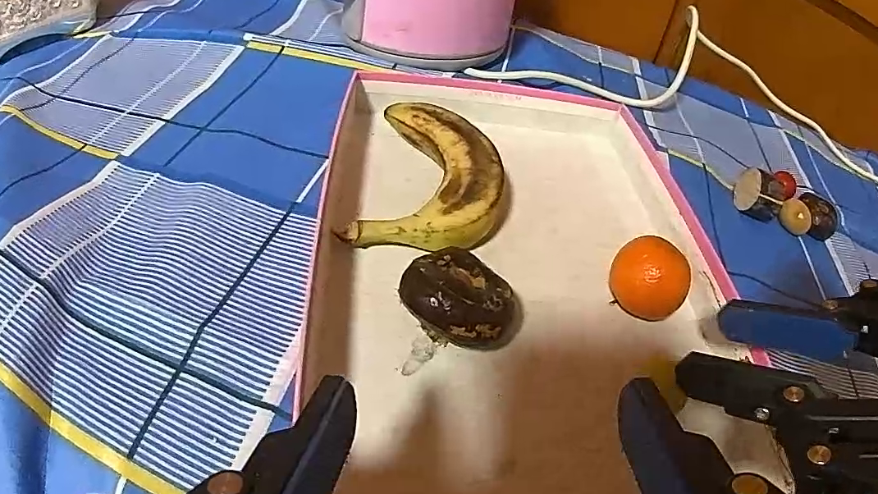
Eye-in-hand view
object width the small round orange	0.038 metres
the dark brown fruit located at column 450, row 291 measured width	0.045 metres
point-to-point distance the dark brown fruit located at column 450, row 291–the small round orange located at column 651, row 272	0.092 metres
